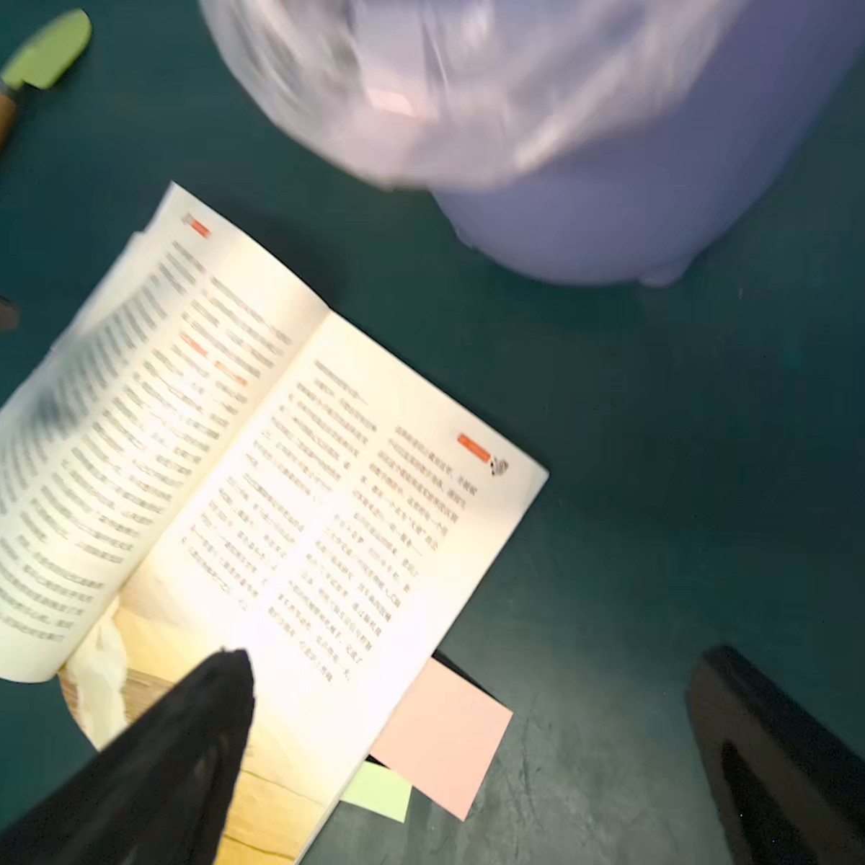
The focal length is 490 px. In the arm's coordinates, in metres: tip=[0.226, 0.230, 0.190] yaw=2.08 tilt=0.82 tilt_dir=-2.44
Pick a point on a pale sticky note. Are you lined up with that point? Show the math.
Pale sticky note: at (439, 740)
Where the gripper would land if lowered straight down: (526, 630)
Gap right in the image ≈ -0.046 m
Gap up in the image ≈ -0.049 m
Image right, in the arm's axes = (cos(yaw), sin(yaw)) = (cos(2.08), sin(2.08)) = (-0.487, 0.873)
Image up, in the arm's axes = (-sin(yaw), cos(yaw)) = (-0.873, -0.487)
Move = gap right · image right + gap up · image up = -0.046 · (-0.487, 0.873) + (-0.049) · (-0.873, -0.487) = (0.065, -0.016) m
Goal = tip + move = (0.226, 0.230) + (0.065, -0.016) = (0.291, 0.214) m
Distance to move = √(0.065² + (-0.016)²) = 0.067 m
Lined up (within 0.02 m)? 0.067 ≥ 0.02, so no
